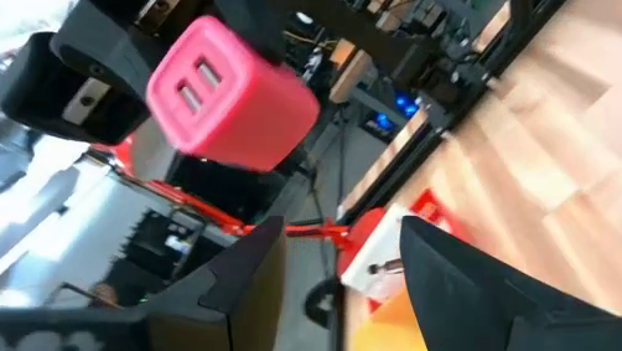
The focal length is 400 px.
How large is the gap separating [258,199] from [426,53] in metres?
5.187

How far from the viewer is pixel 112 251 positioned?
424.6cm

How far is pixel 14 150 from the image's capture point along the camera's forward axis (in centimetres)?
373.3

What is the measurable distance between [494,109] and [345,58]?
5.595 ft

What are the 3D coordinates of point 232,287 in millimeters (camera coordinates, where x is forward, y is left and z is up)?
(67, 13, -19)

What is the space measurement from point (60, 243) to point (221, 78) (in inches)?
188.42

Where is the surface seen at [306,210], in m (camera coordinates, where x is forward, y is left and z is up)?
(4.809, 0.054, -0.410)

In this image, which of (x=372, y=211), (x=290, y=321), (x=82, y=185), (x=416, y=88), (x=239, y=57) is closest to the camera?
(x=239, y=57)

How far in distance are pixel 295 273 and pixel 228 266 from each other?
4.087 meters

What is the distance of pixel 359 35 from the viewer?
57.9 cm

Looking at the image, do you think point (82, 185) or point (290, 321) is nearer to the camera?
point (290, 321)

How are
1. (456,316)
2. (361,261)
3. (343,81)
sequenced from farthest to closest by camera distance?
1. (343,81)
2. (361,261)
3. (456,316)

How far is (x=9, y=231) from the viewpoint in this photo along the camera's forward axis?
375.4 cm

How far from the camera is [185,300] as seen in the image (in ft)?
0.206

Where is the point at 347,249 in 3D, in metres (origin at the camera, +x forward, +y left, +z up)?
(0.733, -0.066, -0.134)

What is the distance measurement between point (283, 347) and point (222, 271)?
3.513m

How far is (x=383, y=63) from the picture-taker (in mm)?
616

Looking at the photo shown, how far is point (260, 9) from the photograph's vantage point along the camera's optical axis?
0.423 ft

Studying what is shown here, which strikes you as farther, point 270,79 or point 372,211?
point 372,211

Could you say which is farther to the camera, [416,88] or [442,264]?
[416,88]

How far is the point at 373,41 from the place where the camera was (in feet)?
1.941

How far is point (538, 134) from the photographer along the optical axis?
18.84 inches

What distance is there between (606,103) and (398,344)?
1.141ft
